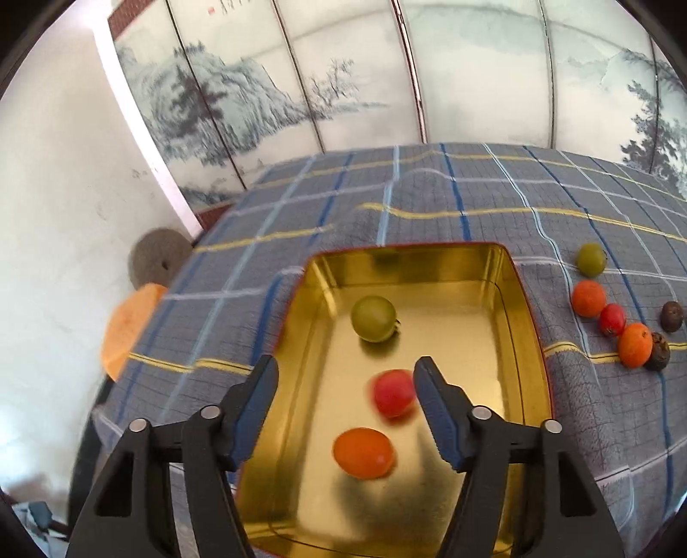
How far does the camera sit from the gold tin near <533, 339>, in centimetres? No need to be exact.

14 centimetres

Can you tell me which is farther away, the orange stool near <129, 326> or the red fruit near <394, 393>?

The orange stool

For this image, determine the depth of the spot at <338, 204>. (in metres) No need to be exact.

0.39 metres

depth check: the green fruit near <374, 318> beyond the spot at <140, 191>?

Nope

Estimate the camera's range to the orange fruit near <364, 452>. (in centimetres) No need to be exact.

13 centimetres

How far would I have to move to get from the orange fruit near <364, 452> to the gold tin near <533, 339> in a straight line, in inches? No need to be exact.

5 inches

